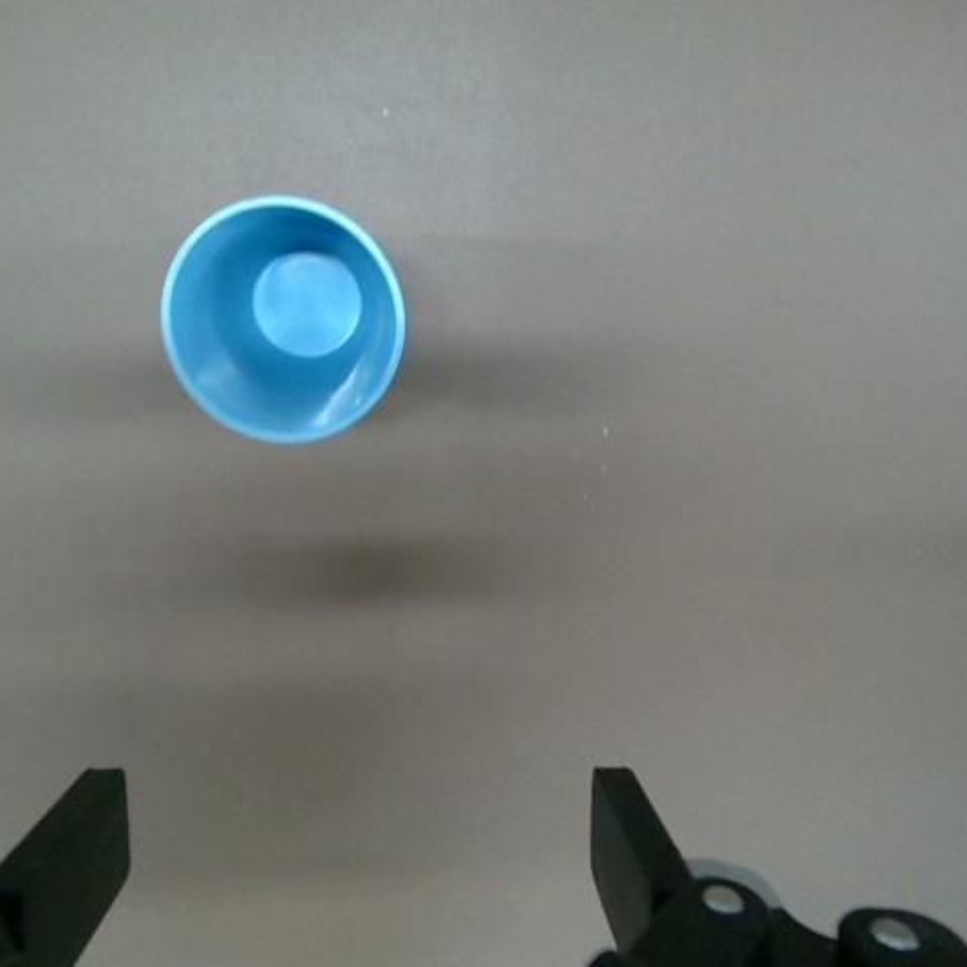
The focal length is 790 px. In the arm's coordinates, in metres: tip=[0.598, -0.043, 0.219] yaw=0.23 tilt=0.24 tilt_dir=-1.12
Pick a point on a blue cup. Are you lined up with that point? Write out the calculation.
Blue cup: pixel (279, 300)
Where the gripper would land: (363, 464)
Error right in the image ≈ -0.035 m
Error up in the image ≈ 0.080 m
Image right, in the arm's axes = (cos(yaw), sin(yaw)) = (cos(0.23), sin(0.23)) = (0.974, 0.228)
Image up, in the arm's axes = (-sin(yaw), cos(yaw)) = (-0.228, 0.974)
Move = error right × image right + error up × image up = -0.035 × (0.974, 0.228) + 0.080 × (-0.228, 0.974) = (-0.052, 0.070) m
Target = tip + move = (0.598, -0.043) + (-0.052, 0.070) = (0.546, 0.027) m
Distance to move = √((-0.052)² + 0.070²) = 0.087 m
Lined up (within 0.02 m)? 0.087 ≥ 0.02, so no
